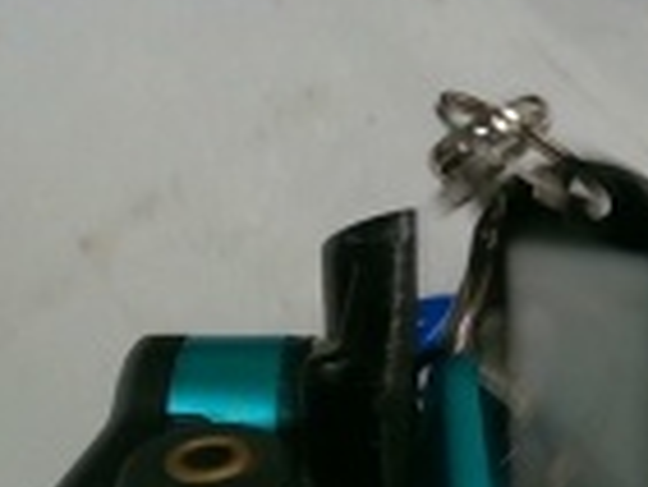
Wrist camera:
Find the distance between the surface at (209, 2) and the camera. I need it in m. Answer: 0.300 m from the camera.
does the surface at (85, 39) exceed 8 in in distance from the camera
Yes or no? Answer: Yes.
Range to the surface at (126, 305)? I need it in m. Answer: Maybe 0.251 m.
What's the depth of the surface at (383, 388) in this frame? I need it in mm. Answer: That's 81 mm.
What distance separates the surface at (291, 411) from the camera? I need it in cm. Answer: About 8.2 cm from the camera.
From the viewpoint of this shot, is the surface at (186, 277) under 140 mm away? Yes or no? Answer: No.
